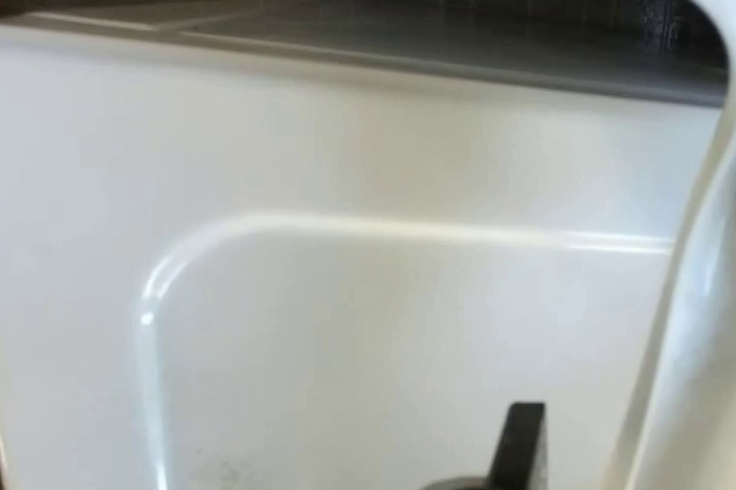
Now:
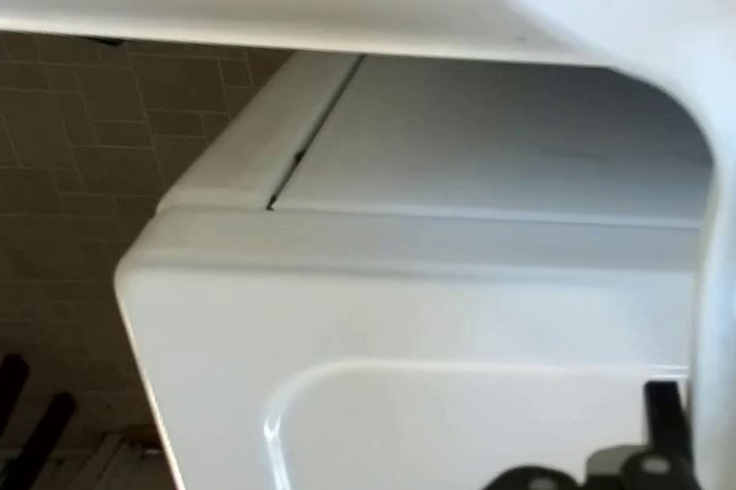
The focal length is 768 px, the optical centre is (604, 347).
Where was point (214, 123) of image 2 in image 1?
hidden
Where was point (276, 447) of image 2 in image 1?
[150, 356]
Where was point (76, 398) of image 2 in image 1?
out of view
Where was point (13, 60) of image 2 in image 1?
out of view
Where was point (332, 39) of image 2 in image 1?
out of view
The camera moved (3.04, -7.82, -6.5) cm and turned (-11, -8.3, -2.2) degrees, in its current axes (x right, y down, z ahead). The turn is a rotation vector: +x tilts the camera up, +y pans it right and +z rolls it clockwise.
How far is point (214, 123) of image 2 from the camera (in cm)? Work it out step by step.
Same point in image 1: hidden, so can't triangulate
Estimated depth ≈ 112.4 cm
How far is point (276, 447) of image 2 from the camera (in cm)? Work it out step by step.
Same point in image 1: (150, 356)
Lens distortion: small
Corrected for the turn = (150, 356) rotated by (11, 8.3, 2.2) degrees = (286, 197)
Shift in y = 197 - 447 = -250 px
Pixels from centre = 197 - 347 = -150 px
Depth = (focal length × move down - pixels from centre × move ahead) / shift = (768 × (-7.82) - (-150) × (-6.5)) / (-250) = (-6005.76 - 975) / (-250) = -6980.76 / (-250) = 27.9 cm
